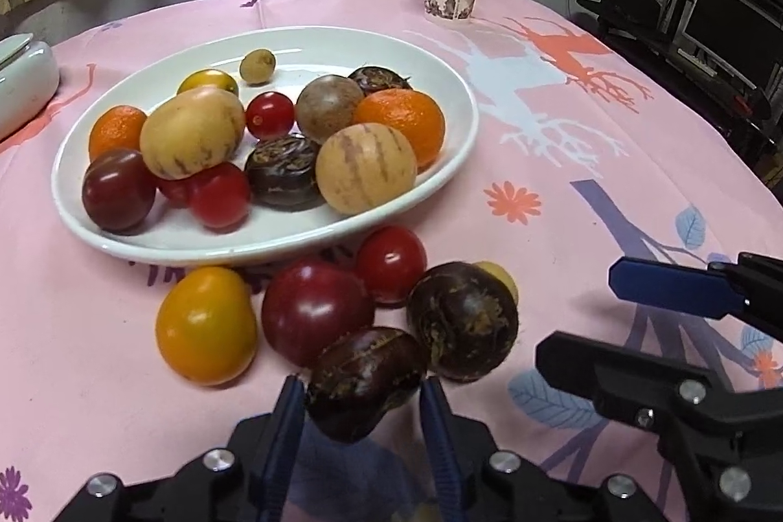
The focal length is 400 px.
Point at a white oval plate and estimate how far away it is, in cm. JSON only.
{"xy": [465, 133], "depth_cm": 18.5}
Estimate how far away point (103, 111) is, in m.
0.22
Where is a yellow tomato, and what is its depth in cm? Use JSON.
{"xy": [206, 327], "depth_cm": 12.5}
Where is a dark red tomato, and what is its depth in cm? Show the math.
Pixel: (316, 312)
Endpoints: (266, 339), (356, 276)
Size in the image = sqrt((356 - 266)^2 + (339 - 276)^2) = 110 px
Real size ≈ 3.8 cm
Distance from the camera = focal length * real size / size in the image = 400 * 3.8 / 110 = 13.8 cm
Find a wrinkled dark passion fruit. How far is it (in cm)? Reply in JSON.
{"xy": [364, 382], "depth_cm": 11.0}
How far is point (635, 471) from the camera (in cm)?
12.2
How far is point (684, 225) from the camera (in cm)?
20.2
